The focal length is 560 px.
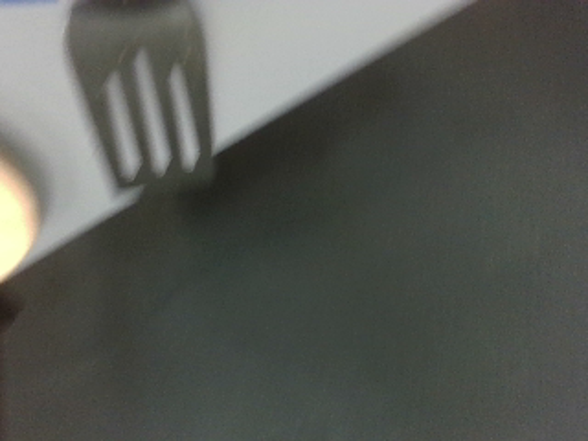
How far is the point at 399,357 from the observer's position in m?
0.308

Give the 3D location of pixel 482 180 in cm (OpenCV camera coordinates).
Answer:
(10.8, -2.2, 33.8)

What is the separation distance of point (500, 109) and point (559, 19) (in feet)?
0.236

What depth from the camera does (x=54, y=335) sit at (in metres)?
0.440

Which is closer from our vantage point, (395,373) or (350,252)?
(395,373)

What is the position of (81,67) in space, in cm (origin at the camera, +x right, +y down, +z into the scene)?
(-7.0, -4.8, 18.0)

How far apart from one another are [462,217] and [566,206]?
0.183 feet

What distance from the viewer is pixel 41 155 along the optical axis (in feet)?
0.672

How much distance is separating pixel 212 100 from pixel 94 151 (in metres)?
0.048

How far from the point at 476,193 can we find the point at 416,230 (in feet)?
0.136

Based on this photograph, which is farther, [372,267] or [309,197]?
[309,197]

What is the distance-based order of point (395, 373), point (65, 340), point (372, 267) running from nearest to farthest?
point (395, 373) < point (372, 267) < point (65, 340)

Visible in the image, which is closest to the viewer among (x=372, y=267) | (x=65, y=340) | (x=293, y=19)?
(x=293, y=19)

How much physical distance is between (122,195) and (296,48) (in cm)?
9.5

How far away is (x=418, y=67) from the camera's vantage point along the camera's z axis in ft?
1.304

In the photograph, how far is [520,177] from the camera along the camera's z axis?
328 millimetres

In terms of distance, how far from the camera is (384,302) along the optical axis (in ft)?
1.073

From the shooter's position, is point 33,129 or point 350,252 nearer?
point 33,129

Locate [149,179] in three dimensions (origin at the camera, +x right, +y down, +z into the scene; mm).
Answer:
(-62, -16, 229)

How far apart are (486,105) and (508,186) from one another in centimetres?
6.1

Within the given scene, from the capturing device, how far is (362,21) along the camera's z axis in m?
0.198

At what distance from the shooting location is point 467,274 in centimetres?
31.6

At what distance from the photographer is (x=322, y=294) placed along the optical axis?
345 millimetres
